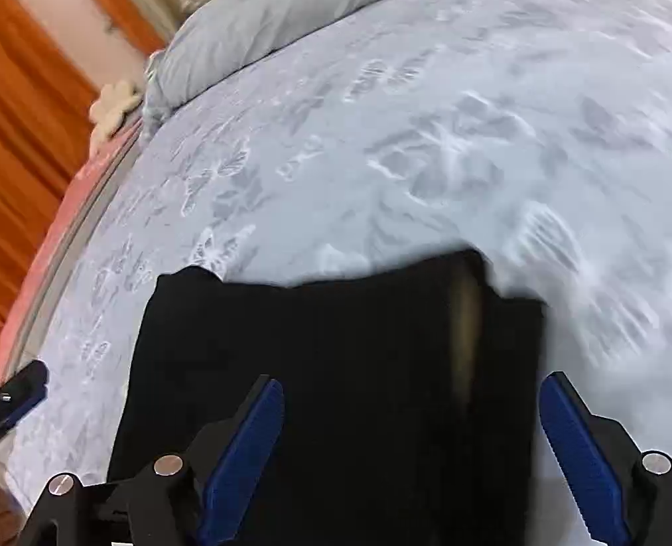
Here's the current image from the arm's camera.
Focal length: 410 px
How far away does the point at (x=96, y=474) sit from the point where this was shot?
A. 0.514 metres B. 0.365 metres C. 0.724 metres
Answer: B. 0.365 metres
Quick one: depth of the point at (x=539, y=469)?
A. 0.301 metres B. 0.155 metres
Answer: B. 0.155 metres
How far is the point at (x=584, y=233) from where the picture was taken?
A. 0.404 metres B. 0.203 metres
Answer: B. 0.203 metres
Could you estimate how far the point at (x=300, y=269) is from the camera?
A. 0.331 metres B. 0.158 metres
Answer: A. 0.331 metres
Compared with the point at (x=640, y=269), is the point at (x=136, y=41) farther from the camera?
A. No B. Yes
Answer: B. Yes
